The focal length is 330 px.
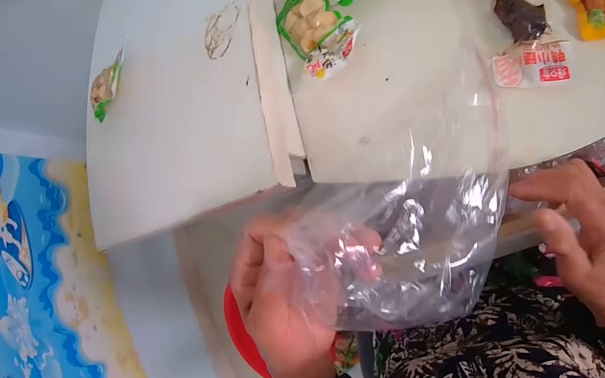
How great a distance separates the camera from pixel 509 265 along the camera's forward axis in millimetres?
383

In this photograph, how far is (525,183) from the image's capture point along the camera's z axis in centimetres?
22.0

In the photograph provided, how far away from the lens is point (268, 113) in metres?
0.249

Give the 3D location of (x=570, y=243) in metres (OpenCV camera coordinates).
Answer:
(0.186, 0.045, 0.175)

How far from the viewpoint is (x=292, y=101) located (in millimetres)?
345

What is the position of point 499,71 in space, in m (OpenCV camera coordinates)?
(0.174, -0.107, 0.244)

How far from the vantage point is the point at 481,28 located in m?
0.250

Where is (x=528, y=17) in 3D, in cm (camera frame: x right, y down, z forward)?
(19.4, -15.5, 21.3)

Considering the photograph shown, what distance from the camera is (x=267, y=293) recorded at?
0.591 ft

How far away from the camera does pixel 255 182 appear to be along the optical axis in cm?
24.8

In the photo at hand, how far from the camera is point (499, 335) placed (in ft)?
0.969

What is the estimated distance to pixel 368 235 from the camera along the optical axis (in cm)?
17.3
